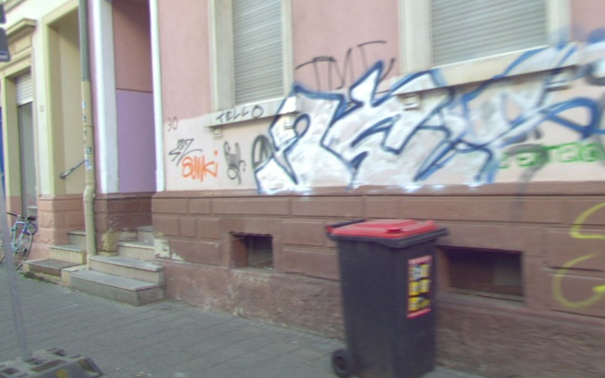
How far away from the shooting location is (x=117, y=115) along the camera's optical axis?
8.03m

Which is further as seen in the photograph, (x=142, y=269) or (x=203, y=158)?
(x=142, y=269)

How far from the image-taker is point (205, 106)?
6.07m

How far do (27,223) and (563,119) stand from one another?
31.2 feet

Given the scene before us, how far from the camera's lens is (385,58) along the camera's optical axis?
422cm

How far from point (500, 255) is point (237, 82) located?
3.37 metres

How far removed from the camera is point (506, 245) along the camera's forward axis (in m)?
3.45

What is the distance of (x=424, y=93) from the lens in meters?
3.97

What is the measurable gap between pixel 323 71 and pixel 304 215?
48.2 inches

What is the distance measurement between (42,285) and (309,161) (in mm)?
5295

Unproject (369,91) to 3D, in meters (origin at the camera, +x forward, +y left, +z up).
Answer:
(4.35, -0.54, 0.76)

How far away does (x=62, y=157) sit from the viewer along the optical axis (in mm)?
9300

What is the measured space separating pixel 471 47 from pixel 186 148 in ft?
11.8

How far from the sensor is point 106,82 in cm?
792

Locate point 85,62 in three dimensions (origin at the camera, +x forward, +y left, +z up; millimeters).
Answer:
(8042, 2980, 1700)

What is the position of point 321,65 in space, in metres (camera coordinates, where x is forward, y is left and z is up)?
(4.78, -0.17, 1.03)

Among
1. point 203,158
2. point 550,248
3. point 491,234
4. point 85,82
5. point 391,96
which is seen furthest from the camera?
point 85,82

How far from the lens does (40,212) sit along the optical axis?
9.64 metres

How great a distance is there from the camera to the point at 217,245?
5851 mm

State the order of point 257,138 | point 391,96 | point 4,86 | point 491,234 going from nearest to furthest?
point 491,234
point 391,96
point 257,138
point 4,86

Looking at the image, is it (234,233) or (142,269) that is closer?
(234,233)

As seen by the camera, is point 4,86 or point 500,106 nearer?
point 500,106

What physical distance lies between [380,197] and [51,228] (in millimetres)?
6872
